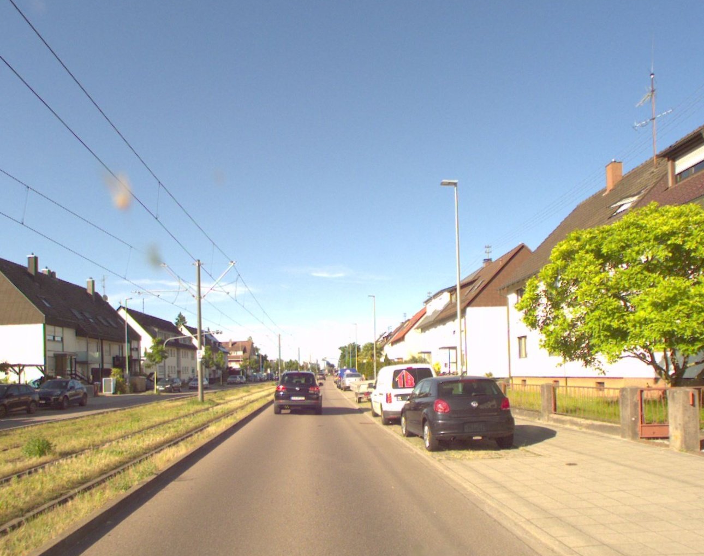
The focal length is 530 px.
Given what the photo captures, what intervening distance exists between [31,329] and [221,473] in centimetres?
4284

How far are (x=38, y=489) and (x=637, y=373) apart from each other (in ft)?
66.3

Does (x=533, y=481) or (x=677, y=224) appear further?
(x=677, y=224)

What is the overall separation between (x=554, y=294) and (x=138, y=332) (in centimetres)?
6887

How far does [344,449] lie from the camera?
10639 mm

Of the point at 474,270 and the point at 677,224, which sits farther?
the point at 474,270

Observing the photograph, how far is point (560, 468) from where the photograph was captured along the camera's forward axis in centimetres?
789

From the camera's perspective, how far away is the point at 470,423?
9928 mm

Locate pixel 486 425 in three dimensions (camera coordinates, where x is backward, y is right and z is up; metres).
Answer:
(-9.92, 2.47, -2.76)

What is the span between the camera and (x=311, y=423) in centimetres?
1635

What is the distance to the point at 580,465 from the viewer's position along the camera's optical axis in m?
8.09

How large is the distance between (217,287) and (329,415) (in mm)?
12491

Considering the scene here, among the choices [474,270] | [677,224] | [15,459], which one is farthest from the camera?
[474,270]

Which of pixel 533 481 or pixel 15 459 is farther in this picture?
pixel 15 459

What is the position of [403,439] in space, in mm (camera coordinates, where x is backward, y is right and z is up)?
(-12189, 1162, -3752)

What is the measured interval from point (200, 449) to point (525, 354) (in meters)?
25.4

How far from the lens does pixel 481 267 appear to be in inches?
2050

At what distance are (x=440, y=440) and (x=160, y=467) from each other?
5.42 metres

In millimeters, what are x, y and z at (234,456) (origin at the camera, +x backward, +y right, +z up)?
(-9482, -2252, -3339)

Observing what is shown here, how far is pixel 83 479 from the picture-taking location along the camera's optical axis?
702 cm

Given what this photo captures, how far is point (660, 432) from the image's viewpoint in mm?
10116

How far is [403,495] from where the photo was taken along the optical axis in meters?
6.47

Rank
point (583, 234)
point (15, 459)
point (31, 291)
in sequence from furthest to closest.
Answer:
point (31, 291) > point (583, 234) > point (15, 459)
